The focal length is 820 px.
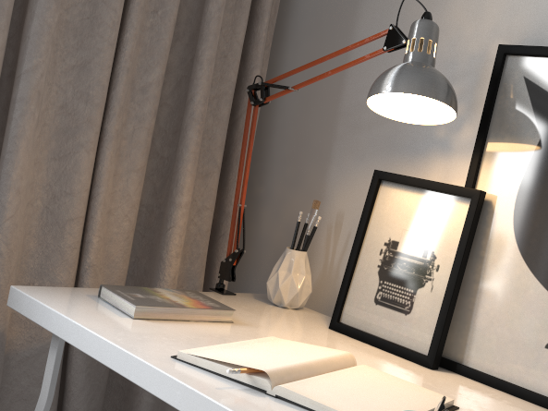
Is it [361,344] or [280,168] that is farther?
[280,168]

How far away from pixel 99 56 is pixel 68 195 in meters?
0.29

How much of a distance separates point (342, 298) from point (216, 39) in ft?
2.14

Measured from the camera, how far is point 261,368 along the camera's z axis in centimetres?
115

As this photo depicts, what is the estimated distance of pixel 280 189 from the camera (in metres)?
2.01

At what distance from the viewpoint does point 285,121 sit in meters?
2.02

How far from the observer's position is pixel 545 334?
4.54 ft

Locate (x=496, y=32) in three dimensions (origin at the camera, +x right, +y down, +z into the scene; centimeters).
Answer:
(44, -34, 160)

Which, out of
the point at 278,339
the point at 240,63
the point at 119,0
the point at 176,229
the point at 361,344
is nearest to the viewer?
the point at 278,339

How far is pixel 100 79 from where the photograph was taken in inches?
66.9

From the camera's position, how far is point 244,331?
4.92 feet

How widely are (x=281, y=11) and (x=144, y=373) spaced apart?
117 cm

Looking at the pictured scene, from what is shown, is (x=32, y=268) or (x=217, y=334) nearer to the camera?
(x=217, y=334)

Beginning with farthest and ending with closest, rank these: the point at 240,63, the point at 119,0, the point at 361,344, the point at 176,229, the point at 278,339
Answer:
1. the point at 240,63
2. the point at 176,229
3. the point at 119,0
4. the point at 361,344
5. the point at 278,339

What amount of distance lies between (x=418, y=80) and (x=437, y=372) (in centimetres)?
52

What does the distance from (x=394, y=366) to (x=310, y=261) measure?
1.63 feet

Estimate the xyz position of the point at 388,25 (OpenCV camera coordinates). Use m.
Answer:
(0.26, -0.40, 1.80)

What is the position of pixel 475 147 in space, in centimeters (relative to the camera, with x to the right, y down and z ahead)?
(38, -11, 153)

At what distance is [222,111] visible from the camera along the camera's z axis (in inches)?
76.1

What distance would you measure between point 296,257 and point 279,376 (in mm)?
644

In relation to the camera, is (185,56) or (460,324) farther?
(185,56)

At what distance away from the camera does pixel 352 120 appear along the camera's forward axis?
1.86 metres

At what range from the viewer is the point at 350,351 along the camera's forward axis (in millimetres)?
1500
